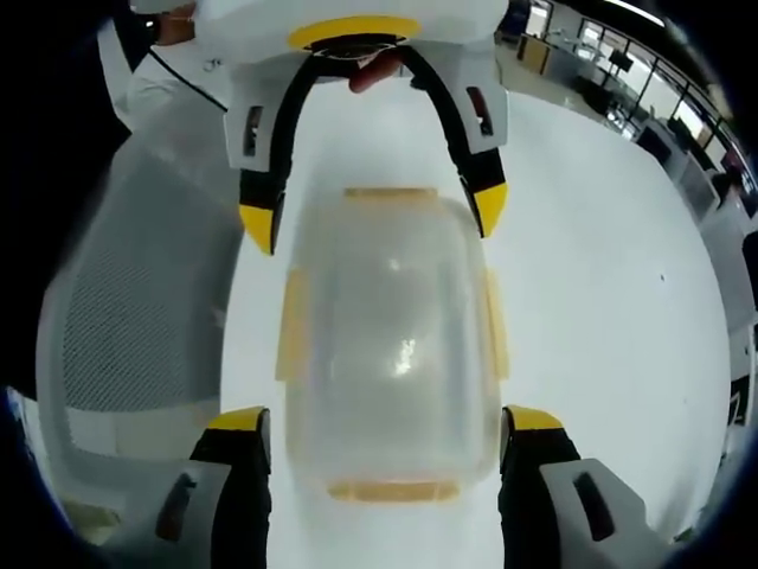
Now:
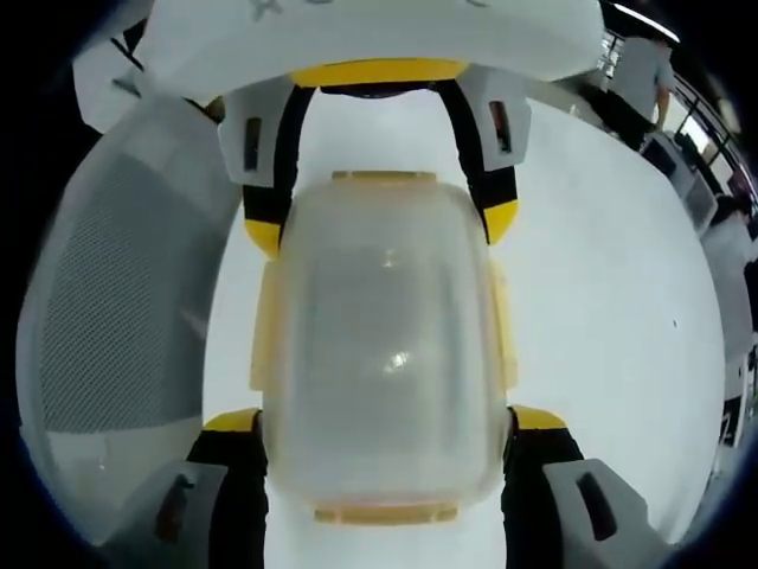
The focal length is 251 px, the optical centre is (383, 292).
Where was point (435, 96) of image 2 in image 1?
[425, 97]
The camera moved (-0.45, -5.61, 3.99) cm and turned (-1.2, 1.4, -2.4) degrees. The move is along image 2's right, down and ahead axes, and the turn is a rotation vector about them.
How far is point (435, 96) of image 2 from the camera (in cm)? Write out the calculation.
Same point in image 1: (425, 97)
Lens distortion: too large to triangulate
Estimated depth: about 30.7 cm
